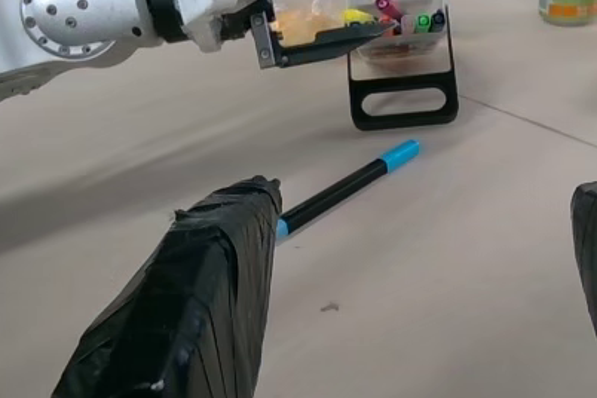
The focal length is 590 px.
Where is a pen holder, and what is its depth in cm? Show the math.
Pixel: (403, 61)
Endpoints: (348, 63), (451, 54)
Span in pixels = √((451 - 348)² + (63 - 54)²) = 103 px
Real span ≈ 7.4 cm
Depth = focal length × real span / span in pixels = 590 × 7.4 / 103 = 42.4 cm
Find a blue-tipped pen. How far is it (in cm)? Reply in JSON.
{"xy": [392, 159], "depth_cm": 36.8}
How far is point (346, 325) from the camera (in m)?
0.260
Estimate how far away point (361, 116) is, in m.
0.411
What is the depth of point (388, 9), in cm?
40.9
